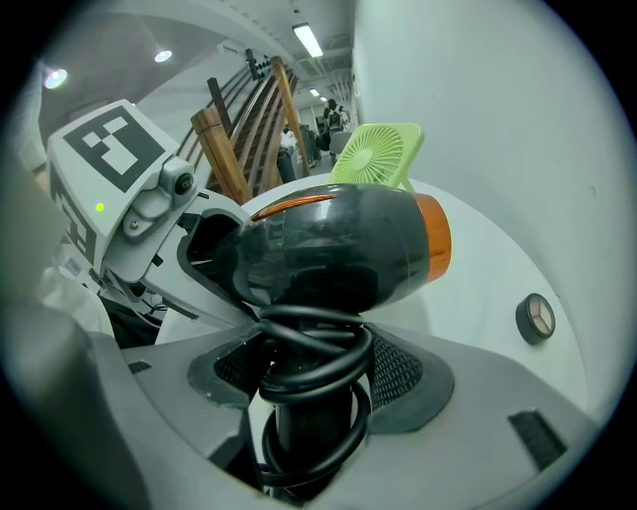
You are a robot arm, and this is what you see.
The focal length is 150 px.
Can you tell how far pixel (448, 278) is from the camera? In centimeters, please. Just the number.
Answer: 13
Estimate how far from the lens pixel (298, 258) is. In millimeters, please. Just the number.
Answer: 87
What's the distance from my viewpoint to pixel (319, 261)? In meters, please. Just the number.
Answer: 0.09
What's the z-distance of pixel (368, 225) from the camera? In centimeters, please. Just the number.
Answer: 8
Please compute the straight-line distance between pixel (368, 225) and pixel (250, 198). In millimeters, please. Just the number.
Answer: 1471
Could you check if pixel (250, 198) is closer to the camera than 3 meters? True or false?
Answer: true
